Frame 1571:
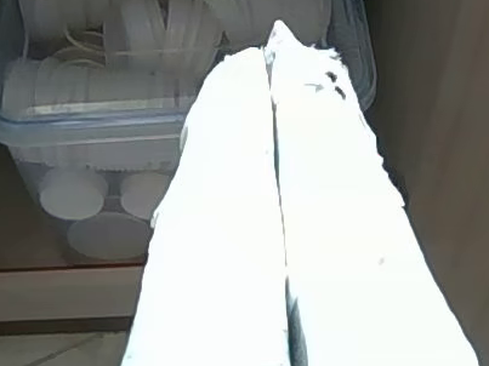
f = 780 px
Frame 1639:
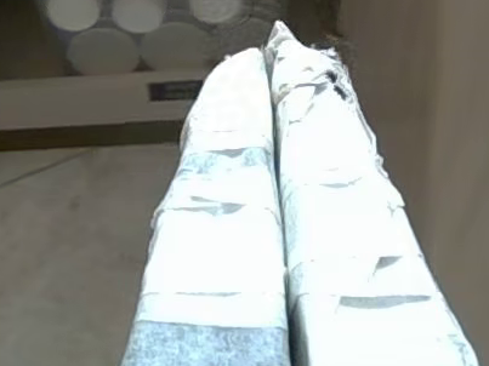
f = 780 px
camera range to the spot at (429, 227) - 60.6 cm
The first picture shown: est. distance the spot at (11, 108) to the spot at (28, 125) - 2.8 cm
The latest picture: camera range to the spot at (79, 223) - 88.6 cm
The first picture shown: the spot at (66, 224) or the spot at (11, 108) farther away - the spot at (66, 224)
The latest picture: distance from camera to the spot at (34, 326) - 81.2 cm
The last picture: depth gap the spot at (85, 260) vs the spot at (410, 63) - 27.2 cm
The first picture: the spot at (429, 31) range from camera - 52.4 cm
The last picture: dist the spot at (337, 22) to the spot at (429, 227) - 27.3 cm
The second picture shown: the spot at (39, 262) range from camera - 85.7 cm
